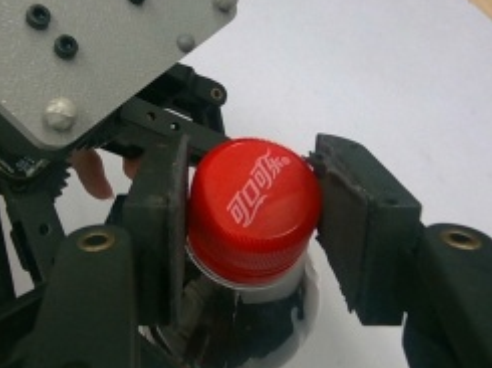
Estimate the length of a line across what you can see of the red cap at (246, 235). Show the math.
Real size ≈ 3.2 cm
Endpoints: (233, 288), (270, 142)
Size in pixels = √((270 − 233)² + (288 − 142)²) = 151 px
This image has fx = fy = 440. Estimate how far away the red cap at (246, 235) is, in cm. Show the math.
Depth = focal length × real size ÷ size in pixels = 440 × 3.2 ÷ 151 = 9.3 cm
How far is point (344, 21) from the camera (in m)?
0.434
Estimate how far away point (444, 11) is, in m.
0.453
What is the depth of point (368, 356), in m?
0.262
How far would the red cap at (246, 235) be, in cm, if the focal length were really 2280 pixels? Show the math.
Depth = focal length × real size ÷ size in pixels = 2280 × 3.2 ÷ 151 = 48.3 cm
